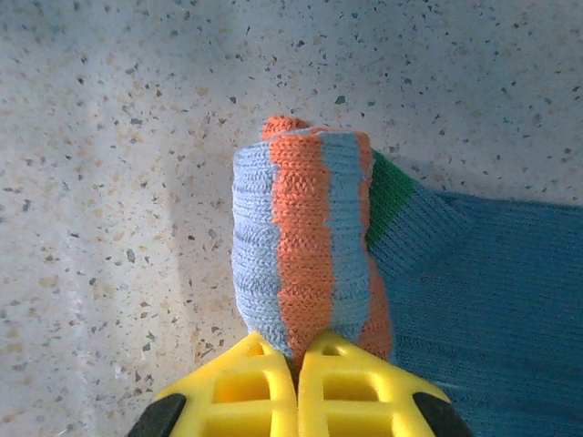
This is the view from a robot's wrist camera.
I need the approach-axis distance from the fingertips to the grey-blue sock seen at x=492, y=291. [centimeters] Roughly is fine. Number only.
Answer:
3
How far left or right of the fingertips is the grey-blue sock seen at x=492, y=291, in centimeters? Roughly is fine. Number only. Use signs: + is right.
Answer:
7
